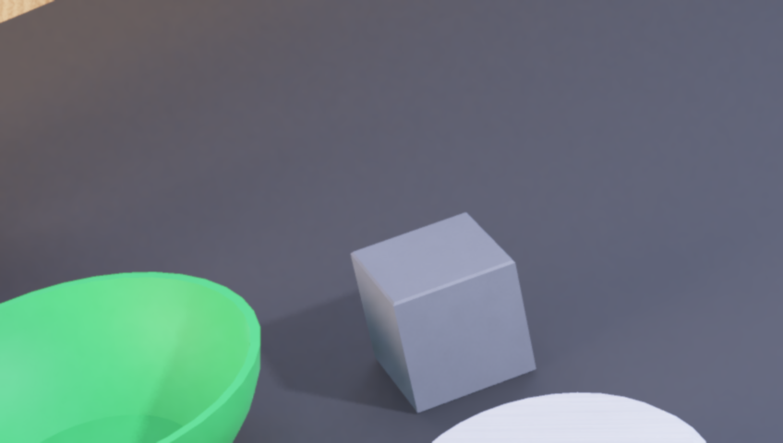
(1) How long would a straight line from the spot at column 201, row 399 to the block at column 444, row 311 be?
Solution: 8.2 cm.
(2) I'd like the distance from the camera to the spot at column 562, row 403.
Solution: 59.8 cm.
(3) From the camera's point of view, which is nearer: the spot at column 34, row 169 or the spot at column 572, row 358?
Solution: The spot at column 572, row 358.
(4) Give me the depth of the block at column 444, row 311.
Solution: 66.1 cm.
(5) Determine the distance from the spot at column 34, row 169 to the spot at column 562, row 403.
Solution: 35.0 cm.
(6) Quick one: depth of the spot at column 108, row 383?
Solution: 70.3 cm.
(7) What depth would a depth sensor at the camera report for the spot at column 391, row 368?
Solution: 68.7 cm.
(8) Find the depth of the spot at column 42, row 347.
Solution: 70.5 cm.
